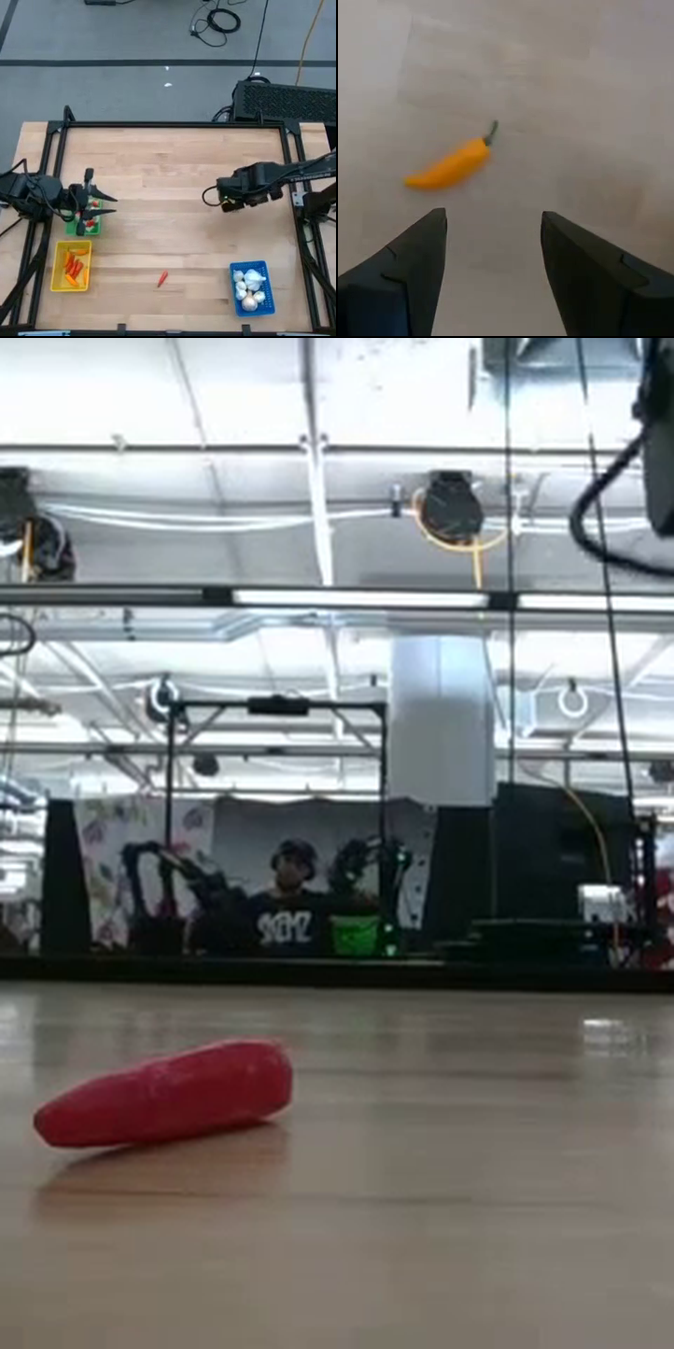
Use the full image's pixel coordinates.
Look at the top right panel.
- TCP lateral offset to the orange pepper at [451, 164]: left: 2.0 centimetres
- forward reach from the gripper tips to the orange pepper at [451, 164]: 6.5 centimetres
